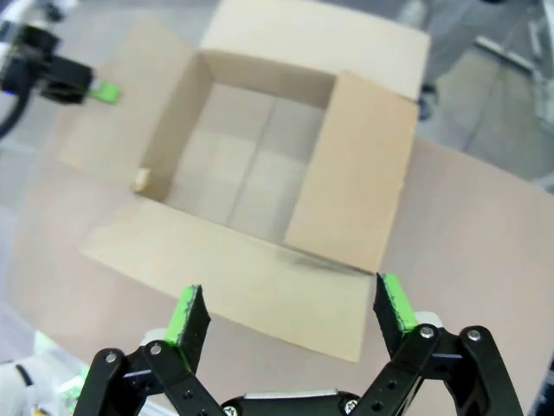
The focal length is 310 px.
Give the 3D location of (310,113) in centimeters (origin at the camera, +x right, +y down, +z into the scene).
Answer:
(5.9, -17.4, 52.3)

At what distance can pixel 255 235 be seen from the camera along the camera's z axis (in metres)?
0.498

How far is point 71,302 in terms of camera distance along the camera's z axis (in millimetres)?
515

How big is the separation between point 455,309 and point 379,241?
223 millimetres

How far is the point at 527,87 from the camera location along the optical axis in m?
1.328

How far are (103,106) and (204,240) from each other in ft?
0.744

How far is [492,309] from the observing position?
0.434m

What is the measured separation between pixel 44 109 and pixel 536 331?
8.522 feet

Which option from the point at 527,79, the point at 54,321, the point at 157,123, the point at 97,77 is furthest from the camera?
the point at 527,79

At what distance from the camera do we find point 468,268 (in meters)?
0.452

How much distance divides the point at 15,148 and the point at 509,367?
2.690 meters

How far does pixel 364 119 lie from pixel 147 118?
300mm

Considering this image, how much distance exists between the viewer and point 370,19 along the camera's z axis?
392 mm

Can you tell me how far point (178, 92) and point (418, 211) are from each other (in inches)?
16.73

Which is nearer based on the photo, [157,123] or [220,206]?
[157,123]

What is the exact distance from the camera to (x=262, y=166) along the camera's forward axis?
0.517 m

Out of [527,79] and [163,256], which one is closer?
[163,256]

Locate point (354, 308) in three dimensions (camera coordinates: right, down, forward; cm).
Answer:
(8.6, 10.4, 33.1)

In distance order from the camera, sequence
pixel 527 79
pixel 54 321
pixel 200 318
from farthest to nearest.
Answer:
1. pixel 527 79
2. pixel 54 321
3. pixel 200 318

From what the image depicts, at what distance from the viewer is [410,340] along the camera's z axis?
0.305ft

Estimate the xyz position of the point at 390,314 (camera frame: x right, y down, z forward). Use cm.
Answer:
(4.6, 4.0, 11.7)

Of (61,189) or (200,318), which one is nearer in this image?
(200,318)

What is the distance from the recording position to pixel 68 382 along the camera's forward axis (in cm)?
55.9
